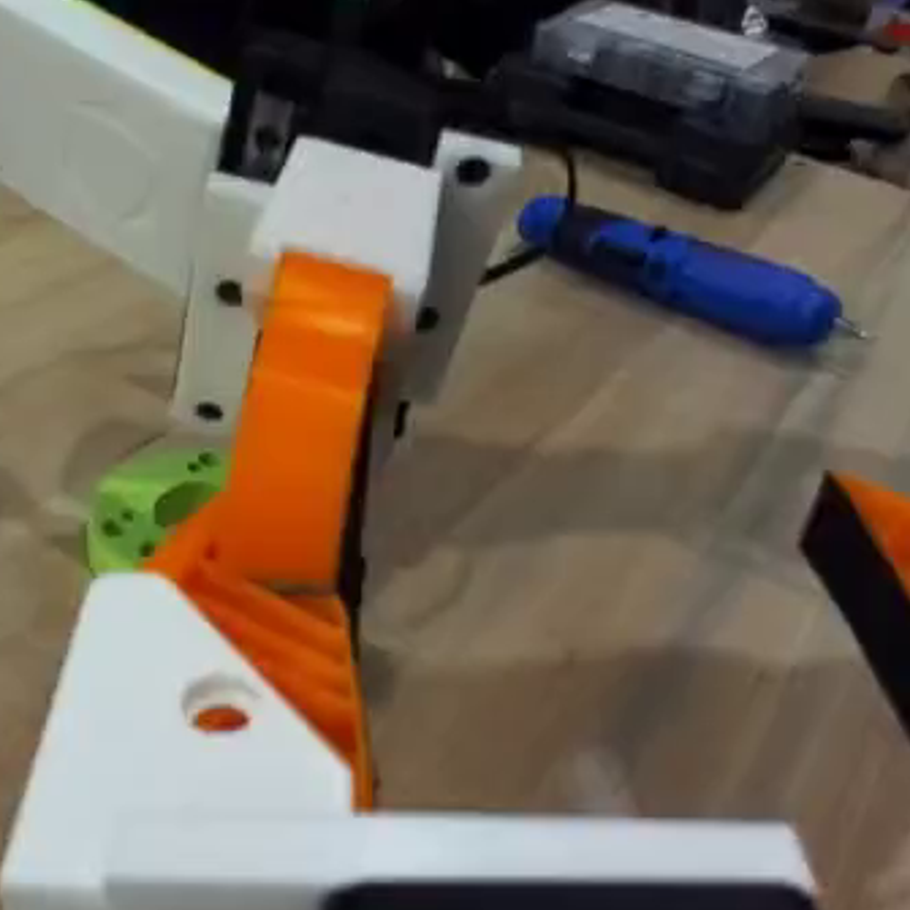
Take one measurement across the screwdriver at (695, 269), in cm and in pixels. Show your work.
Actual span ≈ 4.4 cm
Endpoints: (682, 311), (704, 241)
Span in the image = sqrt((704 - 682)^2 + (311 - 241)^2) = 73 px
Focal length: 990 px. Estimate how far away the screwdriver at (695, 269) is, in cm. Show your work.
Depth = focal length * actual span / span in the image = 990 * 4.4 / 73 = 59.7 cm
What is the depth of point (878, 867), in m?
0.328
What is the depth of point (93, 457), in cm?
44.4
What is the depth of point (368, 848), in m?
0.085
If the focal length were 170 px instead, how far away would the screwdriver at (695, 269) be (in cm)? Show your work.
Depth = focal length * actual span / span in the image = 170 * 4.4 / 73 = 10.2 cm
